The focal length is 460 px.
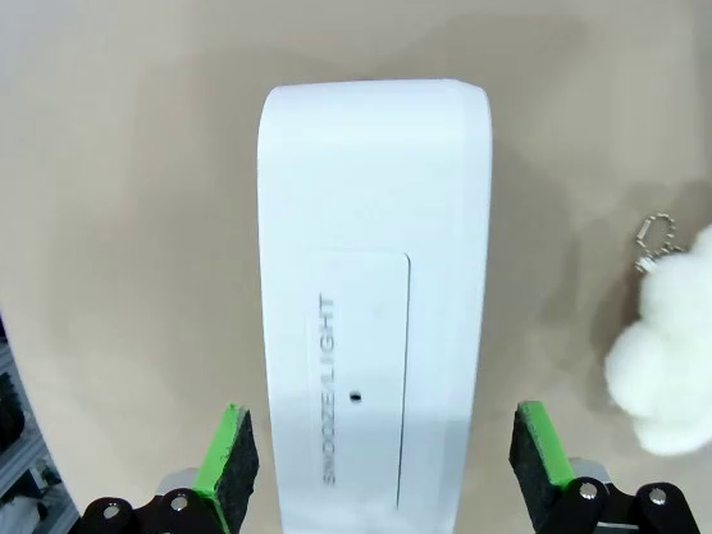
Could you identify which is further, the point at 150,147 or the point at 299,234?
the point at 150,147

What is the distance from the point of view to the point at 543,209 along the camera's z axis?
0.508ft

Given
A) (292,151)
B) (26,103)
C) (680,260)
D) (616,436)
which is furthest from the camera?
(616,436)

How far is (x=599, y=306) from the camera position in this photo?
16.2cm

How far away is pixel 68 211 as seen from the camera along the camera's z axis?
165 mm

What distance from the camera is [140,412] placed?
0.605ft

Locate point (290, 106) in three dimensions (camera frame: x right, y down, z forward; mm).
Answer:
(-13, -32, 90)

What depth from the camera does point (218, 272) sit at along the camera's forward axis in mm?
167

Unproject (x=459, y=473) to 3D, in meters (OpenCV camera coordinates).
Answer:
(0.025, 0.049, 0.102)

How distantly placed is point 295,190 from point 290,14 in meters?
0.091

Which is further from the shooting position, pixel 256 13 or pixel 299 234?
pixel 256 13

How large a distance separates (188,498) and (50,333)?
0.136 metres

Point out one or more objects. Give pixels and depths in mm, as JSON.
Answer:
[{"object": "white rounded-rectangular plastic digital clock", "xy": [369, 254], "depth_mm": 91}, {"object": "tan bench", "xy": [108, 167], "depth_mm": 160}]

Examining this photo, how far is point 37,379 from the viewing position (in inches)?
7.29

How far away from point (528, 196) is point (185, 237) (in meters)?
0.125

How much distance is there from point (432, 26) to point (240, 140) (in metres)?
0.077

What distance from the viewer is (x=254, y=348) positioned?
0.173 m

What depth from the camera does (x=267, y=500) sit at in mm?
191
